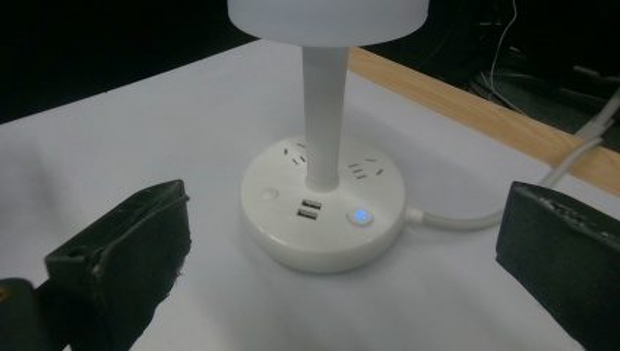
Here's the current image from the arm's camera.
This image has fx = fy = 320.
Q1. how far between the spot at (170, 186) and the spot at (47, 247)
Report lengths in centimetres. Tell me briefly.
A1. The 3D distance between the spot at (170, 186) and the spot at (47, 247) comes to 21.1 cm.

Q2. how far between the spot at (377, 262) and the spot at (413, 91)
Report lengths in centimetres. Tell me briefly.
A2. The 3D distance between the spot at (377, 262) and the spot at (413, 91) comes to 26.6 cm.

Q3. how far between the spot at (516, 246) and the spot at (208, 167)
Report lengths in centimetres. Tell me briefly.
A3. The 3D distance between the spot at (516, 246) and the spot at (208, 167) comes to 24.5 cm.

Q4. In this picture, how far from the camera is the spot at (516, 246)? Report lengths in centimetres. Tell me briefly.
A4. The spot at (516, 246) appears at a camera distance of 8.0 cm.

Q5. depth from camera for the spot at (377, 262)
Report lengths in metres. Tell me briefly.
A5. The distance between the lens and the spot at (377, 262) is 0.211 m.

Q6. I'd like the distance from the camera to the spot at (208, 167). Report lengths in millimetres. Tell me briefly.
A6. In this image, the depth of the spot at (208, 167) is roughly 278 mm.

